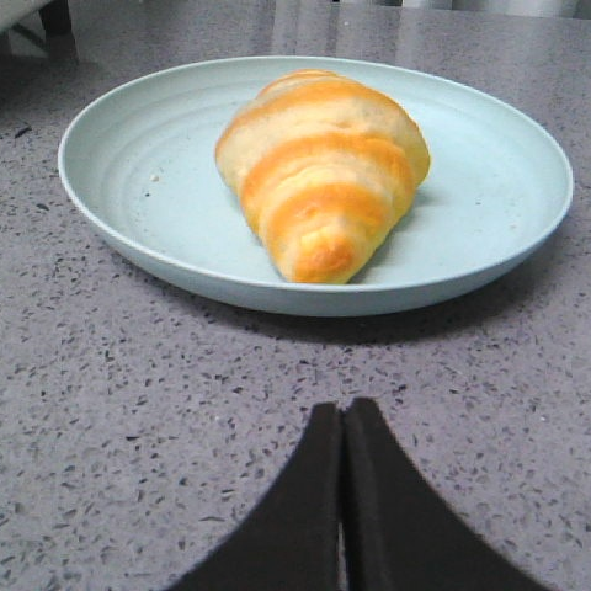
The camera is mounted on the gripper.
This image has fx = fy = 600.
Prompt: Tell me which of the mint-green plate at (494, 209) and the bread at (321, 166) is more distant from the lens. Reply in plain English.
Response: For the mint-green plate at (494, 209) versus the bread at (321, 166), the deeper object is the mint-green plate.

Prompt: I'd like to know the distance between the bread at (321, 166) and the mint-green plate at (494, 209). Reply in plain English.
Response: The vector from the bread at (321, 166) to the mint-green plate at (494, 209) has a length of 8.6cm.

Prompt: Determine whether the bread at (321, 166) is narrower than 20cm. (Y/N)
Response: Y

